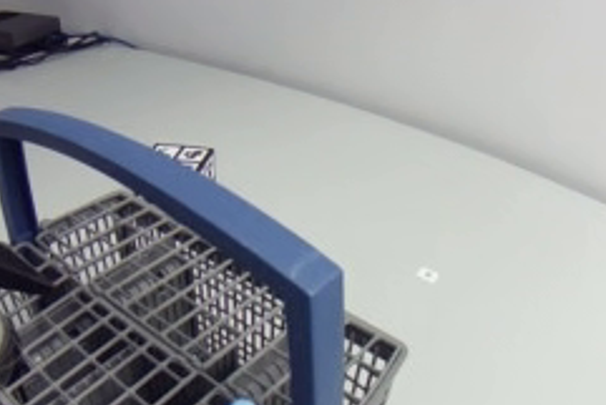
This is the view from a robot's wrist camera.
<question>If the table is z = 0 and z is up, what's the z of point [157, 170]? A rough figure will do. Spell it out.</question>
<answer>twenty-two centimetres</answer>
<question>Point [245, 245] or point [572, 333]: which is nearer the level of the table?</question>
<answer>point [572, 333]</answer>
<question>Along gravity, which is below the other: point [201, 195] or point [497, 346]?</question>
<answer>point [497, 346]</answer>
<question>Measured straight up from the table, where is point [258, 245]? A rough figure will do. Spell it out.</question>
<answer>twenty-one centimetres</answer>
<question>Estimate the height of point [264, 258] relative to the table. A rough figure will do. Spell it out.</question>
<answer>twenty-one centimetres</answer>
